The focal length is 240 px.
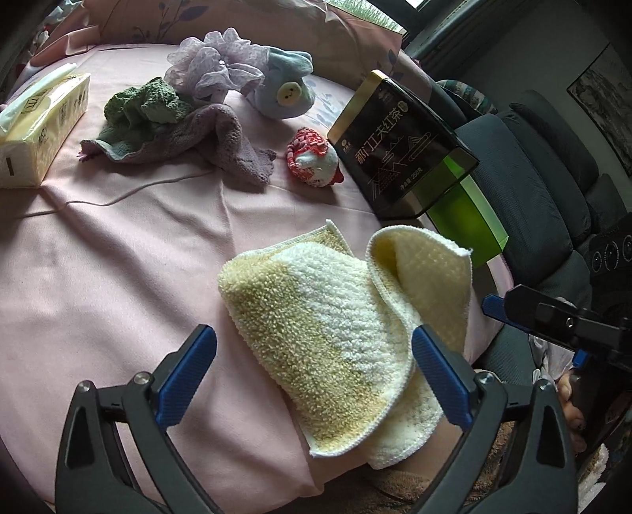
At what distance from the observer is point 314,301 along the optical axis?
12.8 centimetres

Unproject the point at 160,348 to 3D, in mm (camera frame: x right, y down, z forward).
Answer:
(-82, 47, 102)

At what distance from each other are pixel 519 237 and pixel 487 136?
424mm

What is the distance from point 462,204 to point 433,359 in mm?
281

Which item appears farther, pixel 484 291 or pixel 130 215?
pixel 484 291

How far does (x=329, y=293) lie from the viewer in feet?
0.441

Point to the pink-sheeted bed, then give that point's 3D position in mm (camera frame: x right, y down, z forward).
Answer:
[118,276], at (-116, 10, 107)

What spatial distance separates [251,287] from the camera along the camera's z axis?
0.371 ft

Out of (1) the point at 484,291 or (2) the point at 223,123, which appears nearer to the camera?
(2) the point at 223,123

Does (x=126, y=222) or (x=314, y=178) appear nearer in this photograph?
(x=126, y=222)

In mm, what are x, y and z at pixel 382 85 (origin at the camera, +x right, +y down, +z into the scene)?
(74, -196, 216)

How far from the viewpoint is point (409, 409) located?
0.381ft

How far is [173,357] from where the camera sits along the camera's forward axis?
77 millimetres

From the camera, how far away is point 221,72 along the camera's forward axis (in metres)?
0.154

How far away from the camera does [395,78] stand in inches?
21.72

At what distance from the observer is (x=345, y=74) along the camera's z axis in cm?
50.8

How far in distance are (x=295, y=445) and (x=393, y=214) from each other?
0.244m

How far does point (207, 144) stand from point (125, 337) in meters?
0.162

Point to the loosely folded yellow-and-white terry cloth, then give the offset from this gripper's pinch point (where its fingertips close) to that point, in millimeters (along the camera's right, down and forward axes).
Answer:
[336,332], offset (11, 5, -4)
